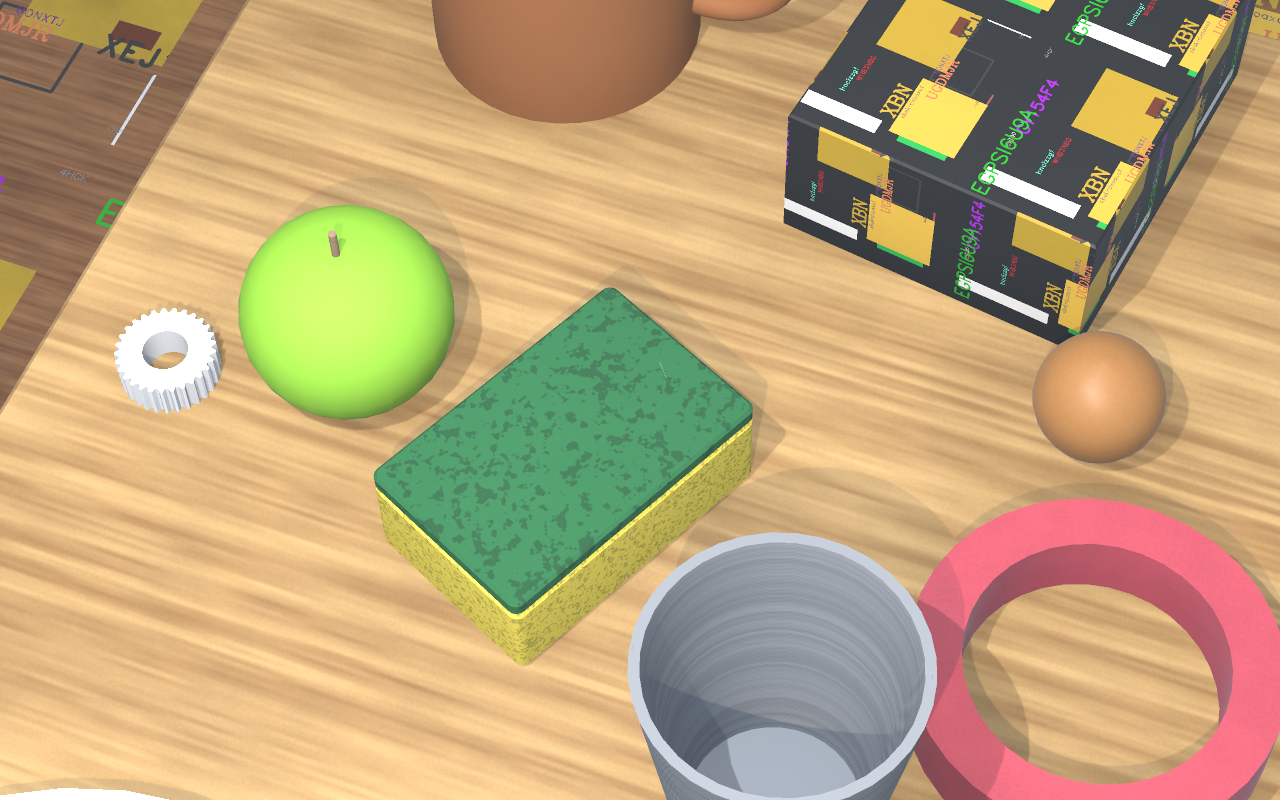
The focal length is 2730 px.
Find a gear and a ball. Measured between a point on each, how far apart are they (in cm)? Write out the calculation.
Gear: pixel (161, 341), depth ≈ 85.5 cm
Ball: pixel (1099, 397), depth ≈ 80.3 cm
Offset in the image plane ≈ 28.5 cm
Depth offset = 85.5 - 80.3 = 5.2 cm
Distance = √(offset in the image plane² + depth offset²) = √(28.5² + 5.2²) = 29.0 cm
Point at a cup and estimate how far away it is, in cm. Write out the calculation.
Pixel: (781, 673)
Edges: (628, 666), (936, 666)
Apparent size = 936 - 628 = 308 px
Actual size ≈ 7.9 cm
Depth = focal length · actual size / apparent size = 2730 · 7.9 / 308 = 70.0 cm
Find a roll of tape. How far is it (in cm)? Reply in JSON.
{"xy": [1136, 568], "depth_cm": 79.6}
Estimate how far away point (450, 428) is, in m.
0.799
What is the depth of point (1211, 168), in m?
0.893
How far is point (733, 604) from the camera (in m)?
0.734
